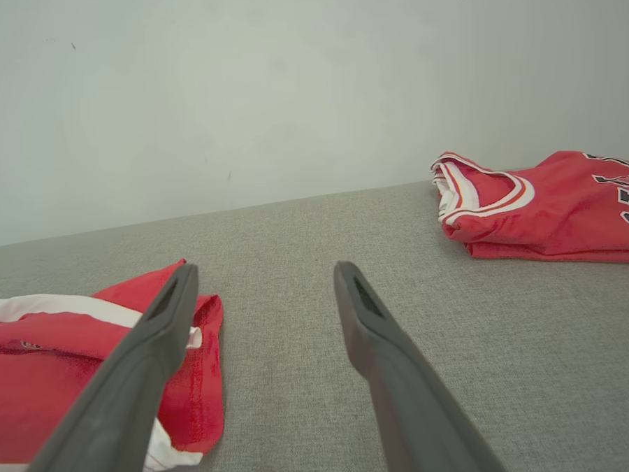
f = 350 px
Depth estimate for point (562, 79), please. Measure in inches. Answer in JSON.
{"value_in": 22.3}
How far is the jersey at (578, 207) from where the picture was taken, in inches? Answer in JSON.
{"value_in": 11.3}
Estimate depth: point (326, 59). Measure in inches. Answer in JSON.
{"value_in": 21.3}
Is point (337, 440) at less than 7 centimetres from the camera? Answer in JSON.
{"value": false}
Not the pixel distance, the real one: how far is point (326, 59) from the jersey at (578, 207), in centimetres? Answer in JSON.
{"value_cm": 39.9}
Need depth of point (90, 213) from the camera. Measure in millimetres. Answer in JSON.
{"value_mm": 623}
